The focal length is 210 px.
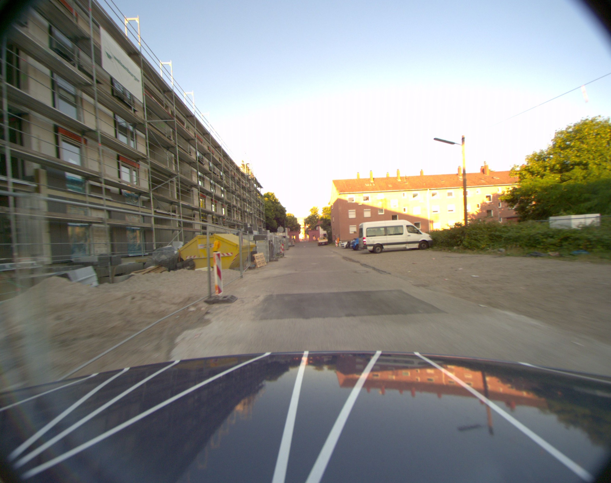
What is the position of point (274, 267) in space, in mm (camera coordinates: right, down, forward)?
(-1924, 1432, 13053)

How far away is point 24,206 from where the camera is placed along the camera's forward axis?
8.09m

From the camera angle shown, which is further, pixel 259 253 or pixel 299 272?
pixel 259 253

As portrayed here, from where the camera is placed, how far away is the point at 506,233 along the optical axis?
13.1 m

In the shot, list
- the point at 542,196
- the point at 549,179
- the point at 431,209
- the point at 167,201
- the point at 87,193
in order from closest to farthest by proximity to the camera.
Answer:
the point at 87,193 → the point at 167,201 → the point at 542,196 → the point at 549,179 → the point at 431,209

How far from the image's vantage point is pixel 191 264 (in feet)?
39.0

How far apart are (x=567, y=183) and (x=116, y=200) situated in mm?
29686

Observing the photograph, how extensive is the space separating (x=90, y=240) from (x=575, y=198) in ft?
94.0

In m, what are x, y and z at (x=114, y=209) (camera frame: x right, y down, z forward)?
(-10.04, -1.79, 11.19)

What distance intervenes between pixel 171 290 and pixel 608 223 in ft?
61.1

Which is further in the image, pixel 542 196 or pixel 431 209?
pixel 431 209

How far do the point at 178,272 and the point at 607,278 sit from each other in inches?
621

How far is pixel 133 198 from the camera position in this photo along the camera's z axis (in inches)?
503

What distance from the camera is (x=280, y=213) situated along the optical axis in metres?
68.8

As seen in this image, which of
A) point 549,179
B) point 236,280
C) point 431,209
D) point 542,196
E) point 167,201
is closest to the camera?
point 236,280

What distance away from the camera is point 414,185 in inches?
1569

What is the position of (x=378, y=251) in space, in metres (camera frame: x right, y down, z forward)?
(6.33, 0.64, 18.84)

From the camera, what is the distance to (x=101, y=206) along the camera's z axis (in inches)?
410

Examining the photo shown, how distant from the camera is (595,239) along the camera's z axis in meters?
8.63

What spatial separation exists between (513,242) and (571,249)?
7.55ft

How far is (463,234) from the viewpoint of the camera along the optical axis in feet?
47.3

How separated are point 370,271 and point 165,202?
47.3ft

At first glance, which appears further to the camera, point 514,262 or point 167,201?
point 167,201
